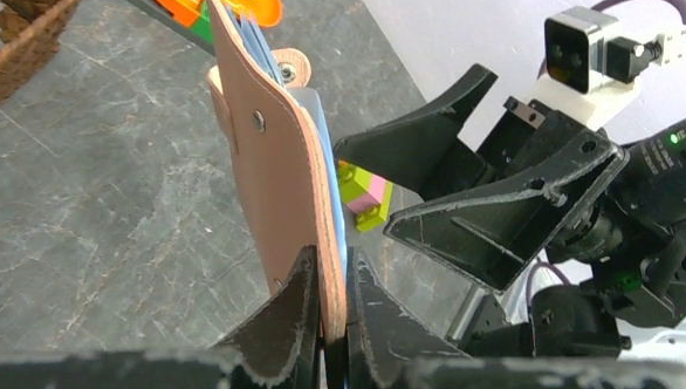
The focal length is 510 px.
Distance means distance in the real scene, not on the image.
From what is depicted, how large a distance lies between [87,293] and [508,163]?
27.0 cm

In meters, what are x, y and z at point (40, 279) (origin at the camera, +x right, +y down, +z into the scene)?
(-0.167, 0.047, 0.276)

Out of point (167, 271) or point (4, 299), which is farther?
point (167, 271)

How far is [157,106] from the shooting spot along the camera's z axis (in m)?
0.385

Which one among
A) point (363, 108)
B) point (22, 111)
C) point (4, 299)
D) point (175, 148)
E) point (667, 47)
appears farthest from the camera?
point (363, 108)

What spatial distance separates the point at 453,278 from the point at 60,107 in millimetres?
437

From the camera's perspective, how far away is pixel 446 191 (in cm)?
35.2

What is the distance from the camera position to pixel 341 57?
24.37 inches

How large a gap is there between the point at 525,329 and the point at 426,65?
0.419 meters

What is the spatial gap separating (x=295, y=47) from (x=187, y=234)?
28.1 cm

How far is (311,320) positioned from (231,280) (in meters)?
0.286

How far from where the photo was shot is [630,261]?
0.355 meters

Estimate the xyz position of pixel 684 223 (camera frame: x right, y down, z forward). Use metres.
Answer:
(0.219, 0.018, 0.322)

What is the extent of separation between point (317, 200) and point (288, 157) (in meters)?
0.021

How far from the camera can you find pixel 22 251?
27.6cm

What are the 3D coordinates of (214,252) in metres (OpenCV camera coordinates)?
(-0.093, 0.042, 0.367)

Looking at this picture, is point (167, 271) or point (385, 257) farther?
point (385, 257)

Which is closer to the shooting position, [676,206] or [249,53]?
[249,53]

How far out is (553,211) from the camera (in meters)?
0.269

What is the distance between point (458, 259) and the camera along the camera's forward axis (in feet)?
0.915

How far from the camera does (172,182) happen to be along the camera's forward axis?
366 mm

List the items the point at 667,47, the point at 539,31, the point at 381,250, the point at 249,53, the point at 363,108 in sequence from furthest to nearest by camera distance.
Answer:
the point at 539,31
the point at 363,108
the point at 381,250
the point at 667,47
the point at 249,53

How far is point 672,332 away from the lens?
41.6 centimetres
